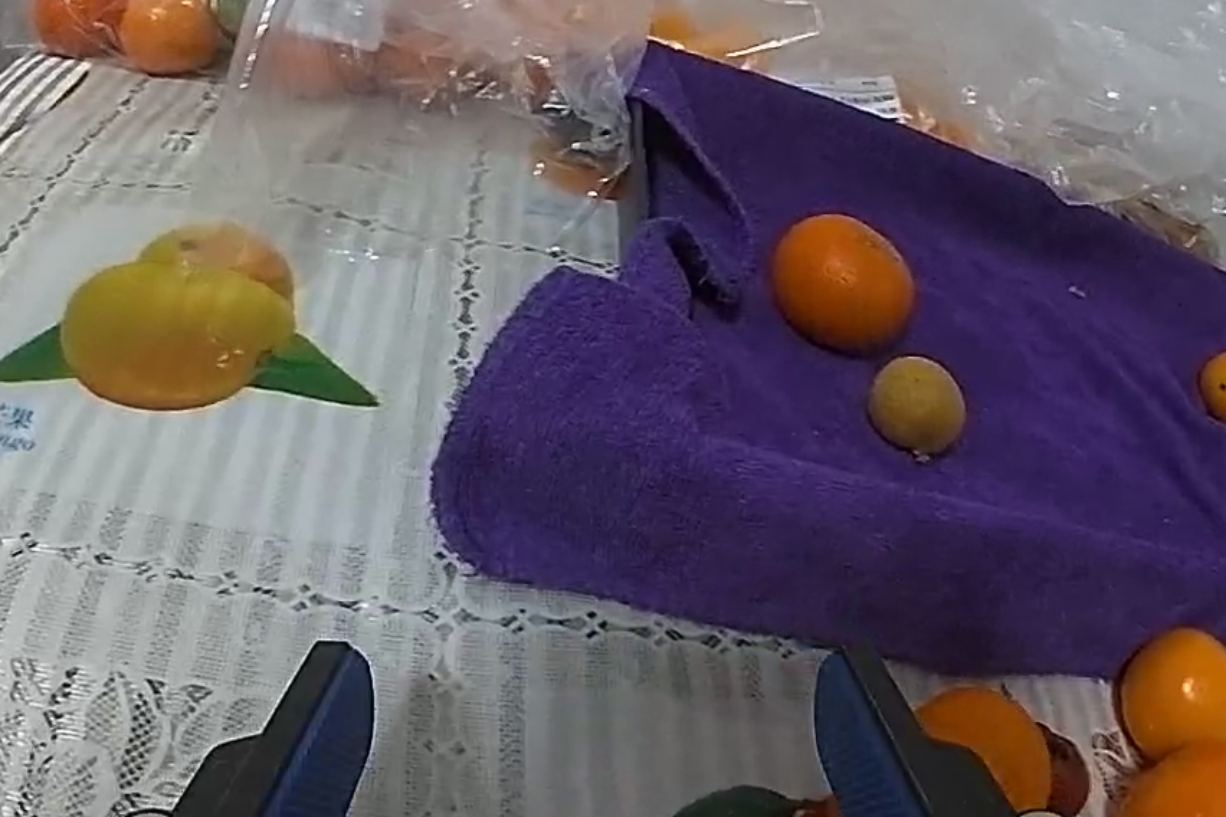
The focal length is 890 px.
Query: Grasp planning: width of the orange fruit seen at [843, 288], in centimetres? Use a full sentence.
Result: The orange fruit seen at [843, 288] is approximately 4 centimetres in width.
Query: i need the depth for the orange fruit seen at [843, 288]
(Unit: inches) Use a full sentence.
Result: From the viewpoint of this photo, the orange fruit seen at [843, 288] is 9 inches away.
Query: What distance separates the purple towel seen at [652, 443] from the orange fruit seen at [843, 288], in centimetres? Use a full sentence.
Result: The orange fruit seen at [843, 288] lies at a distance from the purple towel seen at [652, 443] of about 11 centimetres.
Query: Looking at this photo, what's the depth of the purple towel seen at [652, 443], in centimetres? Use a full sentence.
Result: The distance between the lens and the purple towel seen at [652, 443] is 15 centimetres.
